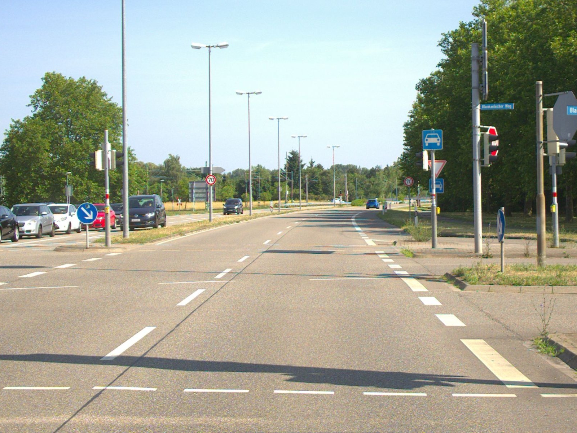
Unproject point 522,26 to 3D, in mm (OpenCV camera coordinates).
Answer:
(14732, -11870, 77675)

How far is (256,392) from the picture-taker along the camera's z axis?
32.3 ft

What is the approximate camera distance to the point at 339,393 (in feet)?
31.8

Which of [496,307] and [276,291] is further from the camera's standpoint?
[276,291]

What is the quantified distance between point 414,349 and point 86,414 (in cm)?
485

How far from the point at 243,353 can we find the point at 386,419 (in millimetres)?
3655

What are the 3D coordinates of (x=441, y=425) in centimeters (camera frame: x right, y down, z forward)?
(104, 141, 836)

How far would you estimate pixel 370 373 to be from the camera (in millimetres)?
10920

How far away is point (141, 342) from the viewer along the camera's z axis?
12954 mm

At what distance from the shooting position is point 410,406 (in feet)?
29.9

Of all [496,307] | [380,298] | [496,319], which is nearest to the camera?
[496,319]

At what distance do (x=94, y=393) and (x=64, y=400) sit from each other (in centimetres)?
38

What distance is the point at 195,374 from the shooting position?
10656 millimetres

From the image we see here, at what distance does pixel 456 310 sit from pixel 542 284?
354 centimetres

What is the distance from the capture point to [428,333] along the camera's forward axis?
1414cm

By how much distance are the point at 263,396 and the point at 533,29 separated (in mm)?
59505

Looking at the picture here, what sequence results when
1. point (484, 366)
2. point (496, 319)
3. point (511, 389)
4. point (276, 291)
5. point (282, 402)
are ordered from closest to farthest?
point (282, 402) < point (511, 389) < point (484, 366) < point (496, 319) < point (276, 291)

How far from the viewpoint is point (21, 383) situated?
10197 millimetres

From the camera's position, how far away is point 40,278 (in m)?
23.0

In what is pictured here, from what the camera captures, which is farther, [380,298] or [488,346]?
[380,298]

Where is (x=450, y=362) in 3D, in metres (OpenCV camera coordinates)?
(1.53, 1.37, 11.63)

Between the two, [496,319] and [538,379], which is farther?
[496,319]

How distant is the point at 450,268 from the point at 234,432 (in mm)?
18904
